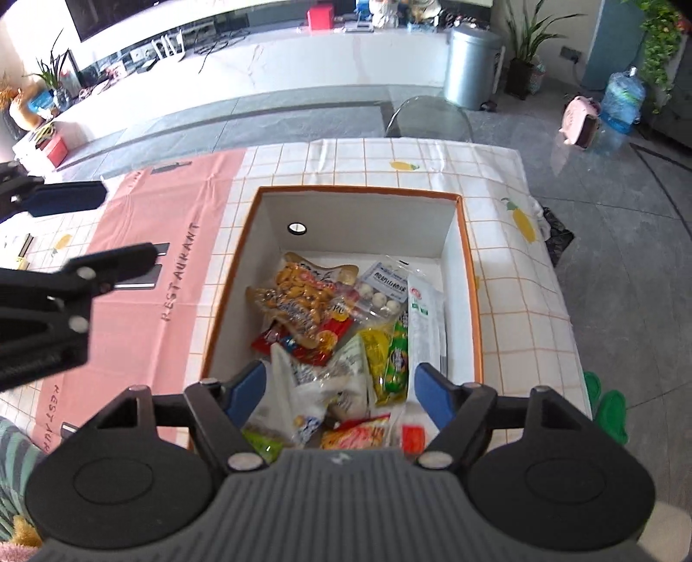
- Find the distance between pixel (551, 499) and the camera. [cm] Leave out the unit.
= 3.9
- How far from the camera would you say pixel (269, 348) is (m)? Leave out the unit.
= 0.346
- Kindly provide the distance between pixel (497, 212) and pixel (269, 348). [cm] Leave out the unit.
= 38.6
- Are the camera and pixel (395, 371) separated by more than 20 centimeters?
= yes
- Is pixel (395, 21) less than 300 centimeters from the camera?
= yes
